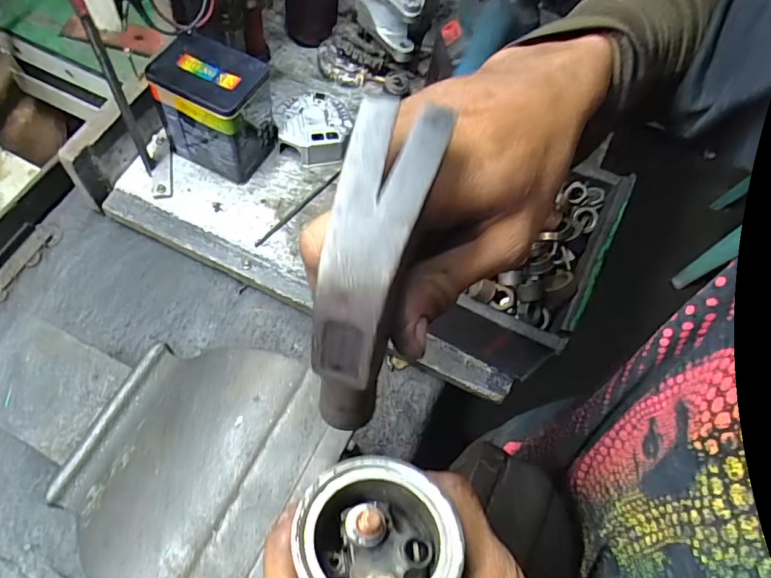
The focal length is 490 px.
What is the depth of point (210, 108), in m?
0.583
